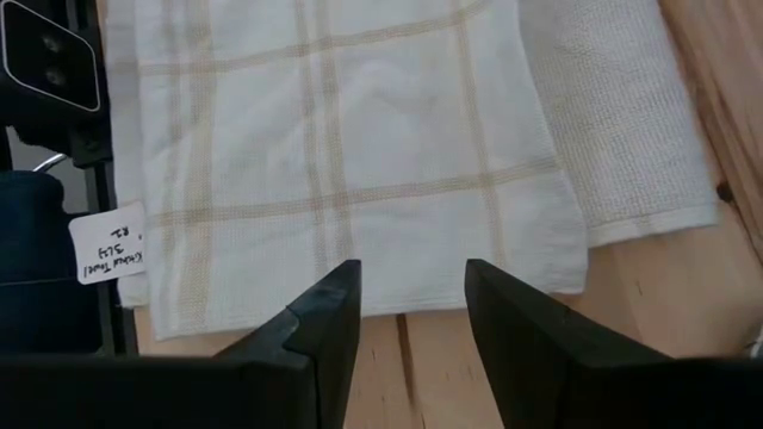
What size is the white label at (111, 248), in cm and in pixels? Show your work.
Physical size: about 3.6 cm
Endpoints: (104, 213), (117, 278)
Size in the image = sqrt((117 - 104)^2 + (278 - 213)^2) = 66 px
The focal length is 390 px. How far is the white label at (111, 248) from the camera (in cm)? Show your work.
Distance = focal length * physical size / size in the image = 390 * 3.6 / 66 = 21.3 cm
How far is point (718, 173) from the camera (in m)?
0.166
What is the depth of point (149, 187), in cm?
20.4
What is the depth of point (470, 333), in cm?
17.5
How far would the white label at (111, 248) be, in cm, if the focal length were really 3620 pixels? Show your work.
Distance = focal length * physical size / size in the image = 3620 * 3.6 / 66 = 197.5 cm
